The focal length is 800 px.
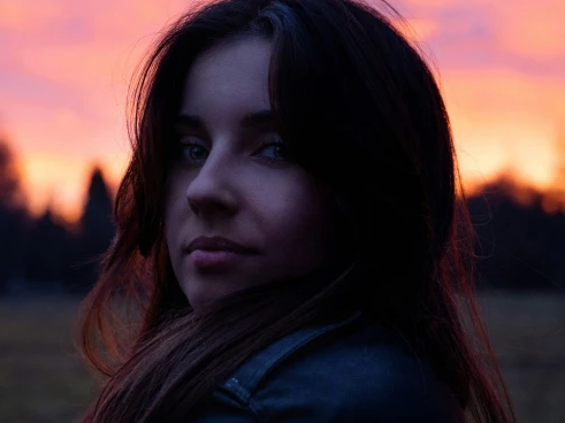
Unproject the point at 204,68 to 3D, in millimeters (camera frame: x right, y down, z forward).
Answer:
(-143, -262, 1465)

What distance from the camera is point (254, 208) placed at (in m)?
1.31

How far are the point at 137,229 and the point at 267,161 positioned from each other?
1.47 feet

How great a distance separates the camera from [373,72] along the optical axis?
4.37ft

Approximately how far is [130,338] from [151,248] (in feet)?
1.10

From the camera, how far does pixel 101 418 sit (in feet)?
4.07

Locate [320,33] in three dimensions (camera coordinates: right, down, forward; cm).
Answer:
(6, -30, 135)

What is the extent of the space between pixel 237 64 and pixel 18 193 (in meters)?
59.3

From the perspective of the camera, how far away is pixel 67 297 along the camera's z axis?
49612mm

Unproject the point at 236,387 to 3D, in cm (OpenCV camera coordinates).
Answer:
(-6, 24, 111)

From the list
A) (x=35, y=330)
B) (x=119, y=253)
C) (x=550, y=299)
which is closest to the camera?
(x=119, y=253)

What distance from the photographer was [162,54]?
154 cm

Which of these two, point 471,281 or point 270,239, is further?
point 471,281

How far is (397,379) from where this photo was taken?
111cm

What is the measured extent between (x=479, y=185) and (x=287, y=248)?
145 centimetres

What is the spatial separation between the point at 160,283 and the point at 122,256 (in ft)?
0.35

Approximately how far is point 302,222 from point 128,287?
730 millimetres

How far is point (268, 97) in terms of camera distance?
4.38ft

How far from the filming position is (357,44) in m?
1.35

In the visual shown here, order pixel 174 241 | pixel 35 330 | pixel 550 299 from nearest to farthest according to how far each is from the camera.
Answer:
pixel 174 241 → pixel 35 330 → pixel 550 299

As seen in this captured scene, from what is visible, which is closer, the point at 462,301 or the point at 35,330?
the point at 462,301

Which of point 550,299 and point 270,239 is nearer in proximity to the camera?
point 270,239

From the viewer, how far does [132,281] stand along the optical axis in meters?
1.89
